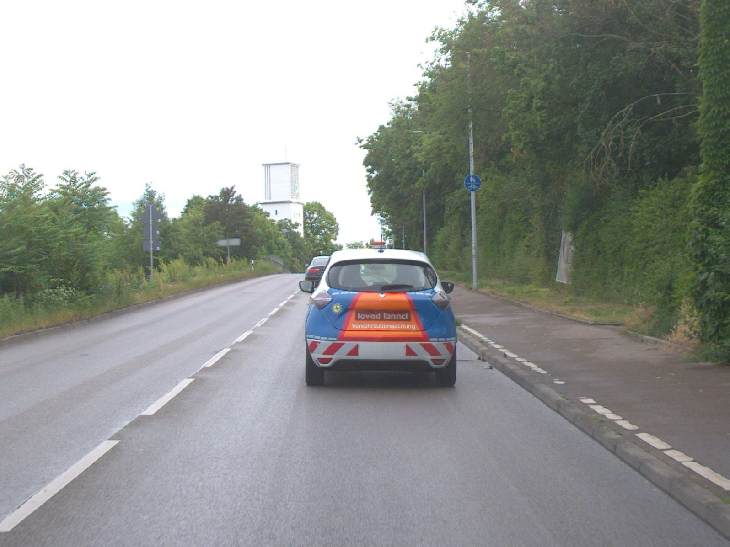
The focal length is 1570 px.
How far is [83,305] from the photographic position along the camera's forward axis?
35090 millimetres

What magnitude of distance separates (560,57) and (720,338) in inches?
801

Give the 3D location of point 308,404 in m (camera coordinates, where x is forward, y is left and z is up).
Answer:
(15.69, 0.56, -1.31)

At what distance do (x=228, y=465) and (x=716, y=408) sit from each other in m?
5.09

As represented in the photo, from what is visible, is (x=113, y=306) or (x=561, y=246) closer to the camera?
(x=113, y=306)

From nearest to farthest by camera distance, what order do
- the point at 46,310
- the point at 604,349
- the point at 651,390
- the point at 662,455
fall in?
the point at 662,455 → the point at 651,390 → the point at 604,349 → the point at 46,310

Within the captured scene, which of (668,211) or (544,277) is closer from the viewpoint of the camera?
(668,211)

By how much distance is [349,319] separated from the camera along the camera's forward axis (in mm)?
16666

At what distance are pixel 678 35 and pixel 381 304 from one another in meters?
16.5

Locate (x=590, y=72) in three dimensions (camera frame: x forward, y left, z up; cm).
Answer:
(4035, -579, 514)

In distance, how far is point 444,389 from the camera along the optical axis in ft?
56.0

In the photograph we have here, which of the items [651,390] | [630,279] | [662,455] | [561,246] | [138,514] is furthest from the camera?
[561,246]

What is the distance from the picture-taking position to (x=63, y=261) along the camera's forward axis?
38.7m

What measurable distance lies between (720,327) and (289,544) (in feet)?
38.1

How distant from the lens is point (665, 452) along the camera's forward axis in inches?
447

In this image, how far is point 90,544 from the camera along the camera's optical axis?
805cm

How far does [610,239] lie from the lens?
39.6 meters

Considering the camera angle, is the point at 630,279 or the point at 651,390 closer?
the point at 651,390

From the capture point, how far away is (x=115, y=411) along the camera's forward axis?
1481cm

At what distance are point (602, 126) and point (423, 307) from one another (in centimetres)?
1994

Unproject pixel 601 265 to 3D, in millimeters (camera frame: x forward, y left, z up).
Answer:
(40276, -6049, 214)

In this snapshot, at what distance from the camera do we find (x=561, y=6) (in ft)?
128

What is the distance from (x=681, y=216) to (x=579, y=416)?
17.3 metres
